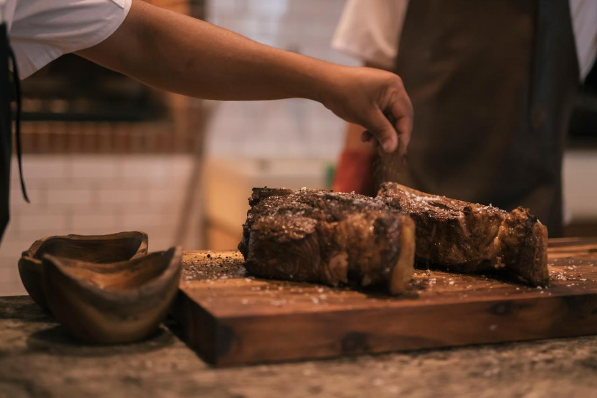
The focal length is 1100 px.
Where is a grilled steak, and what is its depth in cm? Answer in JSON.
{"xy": [328, 240], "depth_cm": 116.4}
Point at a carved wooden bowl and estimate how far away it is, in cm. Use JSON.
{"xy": [112, 295], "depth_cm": 102.6}
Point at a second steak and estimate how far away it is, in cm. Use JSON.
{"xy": [473, 234], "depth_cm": 124.9}
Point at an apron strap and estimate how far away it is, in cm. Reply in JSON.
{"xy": [18, 117], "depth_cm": 119.2}
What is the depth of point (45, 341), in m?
1.070
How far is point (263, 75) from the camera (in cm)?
136.4
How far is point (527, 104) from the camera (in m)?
1.770
